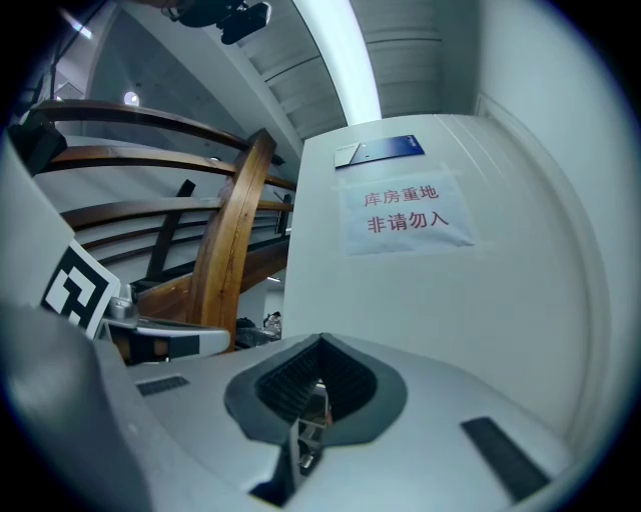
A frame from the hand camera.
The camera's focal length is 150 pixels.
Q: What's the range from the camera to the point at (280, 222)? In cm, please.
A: Approx. 328.1 centimeters.
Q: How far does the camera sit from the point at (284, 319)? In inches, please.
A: Approx. 13.3 inches.
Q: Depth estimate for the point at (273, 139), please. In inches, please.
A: Approx. 32.7 inches.
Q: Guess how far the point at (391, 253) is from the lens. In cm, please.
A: Approx. 29.8 centimeters.
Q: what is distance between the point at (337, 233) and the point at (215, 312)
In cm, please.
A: Approx. 48.3 centimeters.
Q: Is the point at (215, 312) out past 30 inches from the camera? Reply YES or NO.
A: NO.
